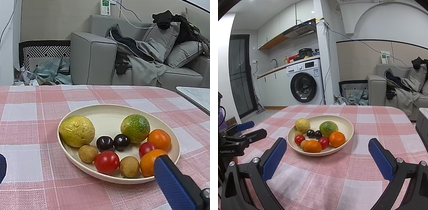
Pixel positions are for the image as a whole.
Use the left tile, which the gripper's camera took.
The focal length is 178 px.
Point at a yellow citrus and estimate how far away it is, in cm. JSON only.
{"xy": [76, 131], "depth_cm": 23.9}
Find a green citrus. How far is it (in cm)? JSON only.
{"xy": [135, 124], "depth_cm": 25.6}
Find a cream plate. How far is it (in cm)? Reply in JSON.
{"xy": [107, 111], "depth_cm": 35.0}
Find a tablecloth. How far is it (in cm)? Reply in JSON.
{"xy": [27, 130], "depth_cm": 29.8}
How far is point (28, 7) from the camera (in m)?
1.512
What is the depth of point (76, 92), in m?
0.471
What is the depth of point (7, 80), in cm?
126.7
